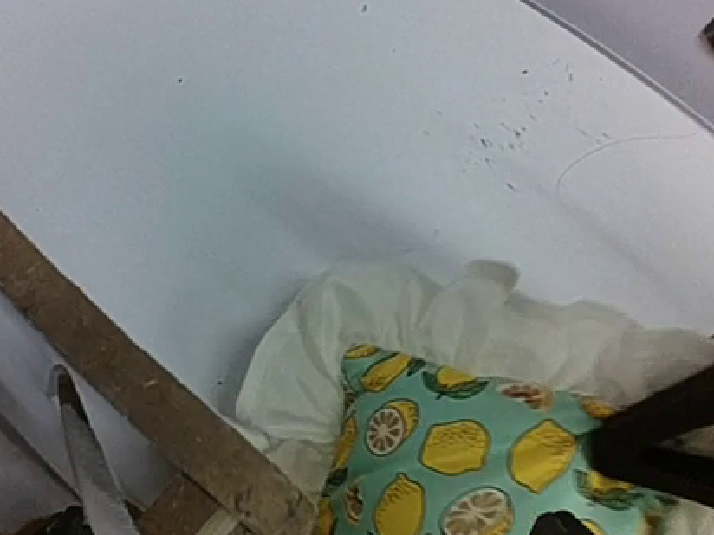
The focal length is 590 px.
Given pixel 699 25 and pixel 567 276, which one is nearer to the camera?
pixel 567 276

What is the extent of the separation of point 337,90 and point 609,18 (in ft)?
0.80

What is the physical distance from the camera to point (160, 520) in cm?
10.5

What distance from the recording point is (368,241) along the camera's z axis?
30.3 cm

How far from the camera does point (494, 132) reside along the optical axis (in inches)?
13.86

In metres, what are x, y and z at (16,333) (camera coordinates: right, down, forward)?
(-0.163, 0.033, 0.250)

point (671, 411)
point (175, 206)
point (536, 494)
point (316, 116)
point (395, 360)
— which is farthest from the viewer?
point (316, 116)

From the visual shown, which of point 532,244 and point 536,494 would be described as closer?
point 536,494

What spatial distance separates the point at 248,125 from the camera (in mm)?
326

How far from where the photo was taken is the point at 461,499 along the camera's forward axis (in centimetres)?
16.6

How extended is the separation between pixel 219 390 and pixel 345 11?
0.27 m

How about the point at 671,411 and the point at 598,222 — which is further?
the point at 598,222

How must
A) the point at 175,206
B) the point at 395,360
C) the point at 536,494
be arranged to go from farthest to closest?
the point at 175,206 > the point at 395,360 > the point at 536,494

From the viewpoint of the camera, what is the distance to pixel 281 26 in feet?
1.21

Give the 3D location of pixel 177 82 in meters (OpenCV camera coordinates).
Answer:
(-0.108, -0.113, 0.335)

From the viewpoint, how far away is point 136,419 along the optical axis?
10.3 centimetres

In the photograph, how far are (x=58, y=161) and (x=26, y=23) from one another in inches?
5.44

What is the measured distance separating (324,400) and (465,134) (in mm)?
197

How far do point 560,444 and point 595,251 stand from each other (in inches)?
7.36

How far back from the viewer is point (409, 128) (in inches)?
13.48

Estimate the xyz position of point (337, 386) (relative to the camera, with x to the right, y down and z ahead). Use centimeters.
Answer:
(-0.7, 4.6, 22.3)

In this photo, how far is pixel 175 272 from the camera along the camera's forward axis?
27.9 cm

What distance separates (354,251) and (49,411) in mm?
168
